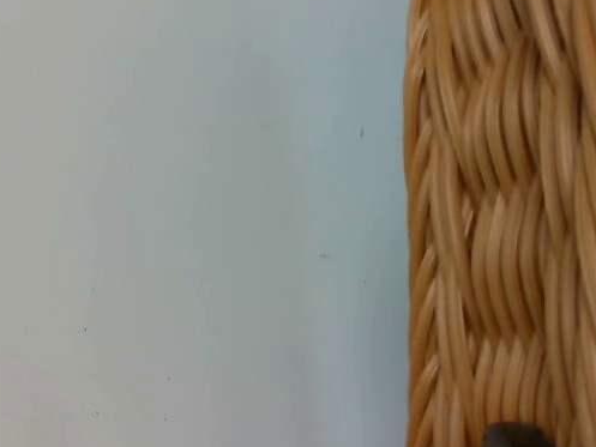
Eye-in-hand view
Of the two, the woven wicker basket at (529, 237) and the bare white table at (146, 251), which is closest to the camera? The woven wicker basket
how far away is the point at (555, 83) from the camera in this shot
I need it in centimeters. Around 11.5 centimeters
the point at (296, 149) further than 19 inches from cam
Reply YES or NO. NO
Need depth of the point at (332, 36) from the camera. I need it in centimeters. Around 40.1 centimeters
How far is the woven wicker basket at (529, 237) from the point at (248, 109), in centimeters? Around 24.6 centimeters
